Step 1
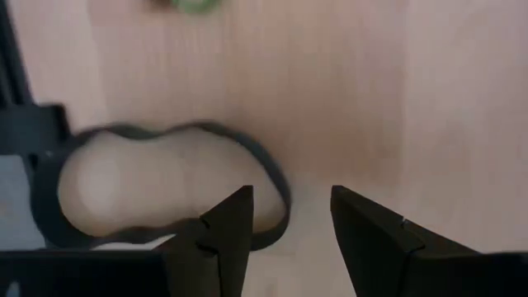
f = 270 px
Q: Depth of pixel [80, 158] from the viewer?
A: It's about 14.6 centimetres away.
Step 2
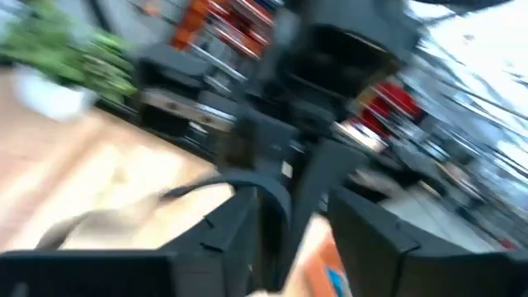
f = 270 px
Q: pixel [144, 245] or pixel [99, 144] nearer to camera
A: Closer: pixel [144, 245]
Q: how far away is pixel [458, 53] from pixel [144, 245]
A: I get 384.4 centimetres.
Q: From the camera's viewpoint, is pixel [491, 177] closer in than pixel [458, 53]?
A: No
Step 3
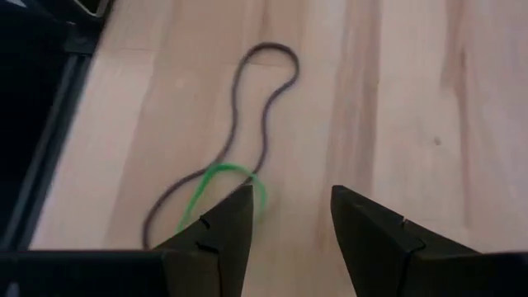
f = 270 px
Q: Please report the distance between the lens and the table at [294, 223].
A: 13.7 centimetres, roughly.
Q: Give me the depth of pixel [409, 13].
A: Its depth is about 16.0 centimetres.
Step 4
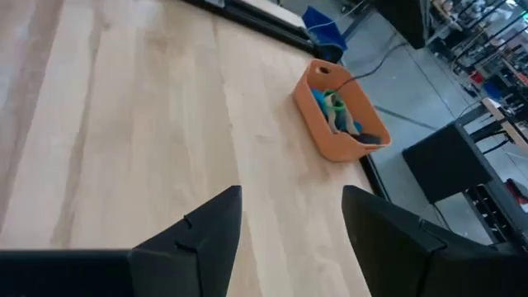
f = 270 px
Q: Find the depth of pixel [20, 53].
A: Close to 29.8 centimetres.
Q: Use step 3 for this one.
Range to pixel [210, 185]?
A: Depth: 14.6 centimetres.
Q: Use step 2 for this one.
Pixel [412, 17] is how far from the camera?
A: 13.5 centimetres.
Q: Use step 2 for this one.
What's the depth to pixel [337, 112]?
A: Pixel [337, 112] sits about 16.5 centimetres away.
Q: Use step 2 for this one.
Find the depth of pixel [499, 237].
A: I'd estimate 420.0 centimetres.
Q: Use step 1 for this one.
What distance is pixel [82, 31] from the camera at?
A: Estimated at 12.9 centimetres.
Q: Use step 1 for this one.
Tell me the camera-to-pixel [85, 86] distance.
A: 13.5 centimetres.
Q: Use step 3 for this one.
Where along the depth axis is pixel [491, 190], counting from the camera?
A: About 13.1 centimetres.
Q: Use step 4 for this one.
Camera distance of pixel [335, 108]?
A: Depth: 50.7 centimetres.
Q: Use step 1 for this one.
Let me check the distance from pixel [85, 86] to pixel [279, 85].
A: I'd say 9.9 centimetres.
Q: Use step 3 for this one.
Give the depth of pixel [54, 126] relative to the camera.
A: 16.5 centimetres or so.
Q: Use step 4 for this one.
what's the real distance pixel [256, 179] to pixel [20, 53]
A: The distance is about 31.4 centimetres.
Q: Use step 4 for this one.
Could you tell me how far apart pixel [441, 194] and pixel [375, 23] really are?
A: approx 373.9 centimetres
